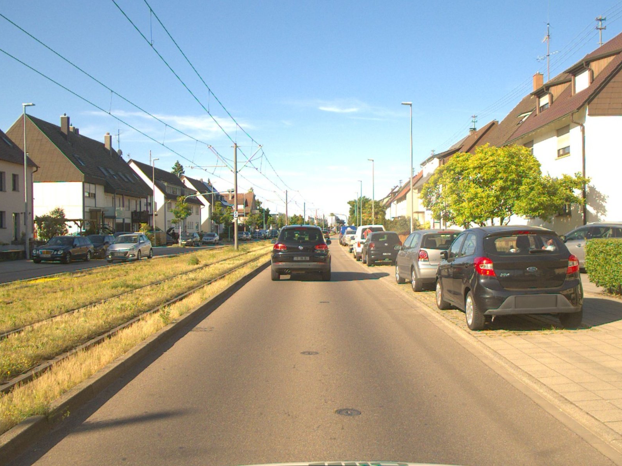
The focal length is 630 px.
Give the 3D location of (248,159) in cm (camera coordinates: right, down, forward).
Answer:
(-428, -488, 4343)

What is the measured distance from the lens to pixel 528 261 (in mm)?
9067

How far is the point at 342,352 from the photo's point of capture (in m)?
7.89

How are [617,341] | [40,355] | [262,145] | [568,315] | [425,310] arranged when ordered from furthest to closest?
[262,145], [425,310], [568,315], [617,341], [40,355]

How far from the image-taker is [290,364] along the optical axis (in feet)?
23.6

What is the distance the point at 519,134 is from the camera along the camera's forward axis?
34.7 metres

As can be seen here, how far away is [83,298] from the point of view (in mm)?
13422

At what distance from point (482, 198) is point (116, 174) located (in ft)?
185

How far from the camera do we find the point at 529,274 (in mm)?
9025

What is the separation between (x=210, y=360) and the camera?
7.45m

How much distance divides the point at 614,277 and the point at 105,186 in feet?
205

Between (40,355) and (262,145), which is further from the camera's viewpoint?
(262,145)

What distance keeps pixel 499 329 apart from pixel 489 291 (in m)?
0.69

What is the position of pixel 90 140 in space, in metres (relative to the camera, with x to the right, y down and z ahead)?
(-27.13, -10.82, 77.88)

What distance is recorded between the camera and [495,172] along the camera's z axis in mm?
27246

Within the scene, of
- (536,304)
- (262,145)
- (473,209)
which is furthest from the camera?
(262,145)

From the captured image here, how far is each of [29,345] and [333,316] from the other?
5030 millimetres

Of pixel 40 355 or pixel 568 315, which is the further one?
pixel 568 315

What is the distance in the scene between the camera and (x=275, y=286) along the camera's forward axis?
55.5ft

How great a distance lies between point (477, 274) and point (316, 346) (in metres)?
2.78

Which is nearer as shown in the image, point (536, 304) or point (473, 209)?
point (536, 304)

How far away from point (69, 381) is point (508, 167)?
23.4 m

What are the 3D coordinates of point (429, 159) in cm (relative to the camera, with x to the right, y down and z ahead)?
(1327, -784, 6989)
